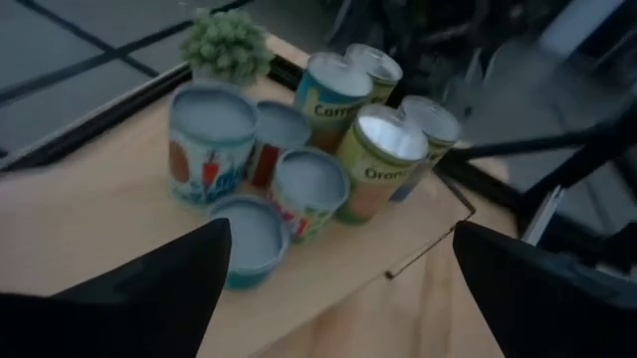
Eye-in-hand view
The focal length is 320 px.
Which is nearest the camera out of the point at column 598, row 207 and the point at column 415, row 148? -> the point at column 415, row 148
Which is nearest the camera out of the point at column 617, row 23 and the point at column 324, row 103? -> the point at column 324, row 103
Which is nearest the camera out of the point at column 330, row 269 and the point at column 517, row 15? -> the point at column 330, row 269
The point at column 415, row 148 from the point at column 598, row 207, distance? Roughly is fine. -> 3.45 m
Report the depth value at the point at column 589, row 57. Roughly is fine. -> 4.15 m
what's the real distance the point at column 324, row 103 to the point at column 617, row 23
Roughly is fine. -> 5.44 m
